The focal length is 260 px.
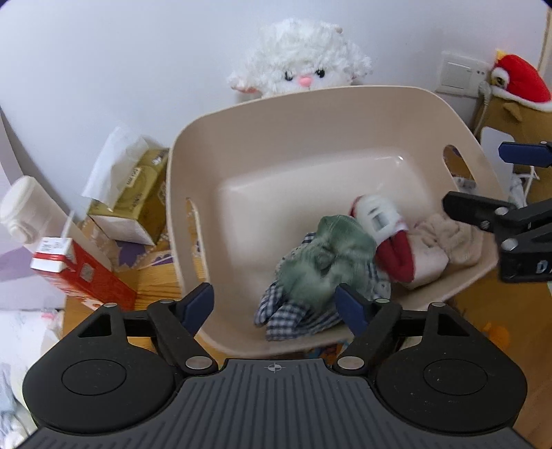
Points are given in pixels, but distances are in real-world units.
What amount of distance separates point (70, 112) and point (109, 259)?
9.27 inches

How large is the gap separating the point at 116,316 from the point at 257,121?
0.690 ft

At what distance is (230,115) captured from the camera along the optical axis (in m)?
0.217

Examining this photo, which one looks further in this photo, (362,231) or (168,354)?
(362,231)

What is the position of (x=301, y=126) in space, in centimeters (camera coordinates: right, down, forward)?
(2.9, -10.4, 25.4)

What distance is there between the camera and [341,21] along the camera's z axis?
0.262m

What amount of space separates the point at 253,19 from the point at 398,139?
0.795 feet

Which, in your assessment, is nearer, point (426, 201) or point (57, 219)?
point (57, 219)

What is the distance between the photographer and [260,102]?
215mm

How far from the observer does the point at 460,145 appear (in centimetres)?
21.8

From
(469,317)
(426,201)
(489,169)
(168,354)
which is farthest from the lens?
(426,201)

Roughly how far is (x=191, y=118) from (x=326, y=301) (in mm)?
323

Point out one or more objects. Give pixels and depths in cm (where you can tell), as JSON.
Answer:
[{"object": "smooth beige basin", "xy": [310, 113], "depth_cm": 24.1}, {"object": "gold tissue box", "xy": [132, 197], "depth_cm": 29.1}, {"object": "crinkled green scrunchie", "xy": [324, 255]}]

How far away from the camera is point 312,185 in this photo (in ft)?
0.995

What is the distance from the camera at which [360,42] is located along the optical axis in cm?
29.0

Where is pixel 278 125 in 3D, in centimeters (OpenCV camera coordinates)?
(0.5, -10.2, 24.5)

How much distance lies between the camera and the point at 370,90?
0.739 ft

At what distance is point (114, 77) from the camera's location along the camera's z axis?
26.1 centimetres
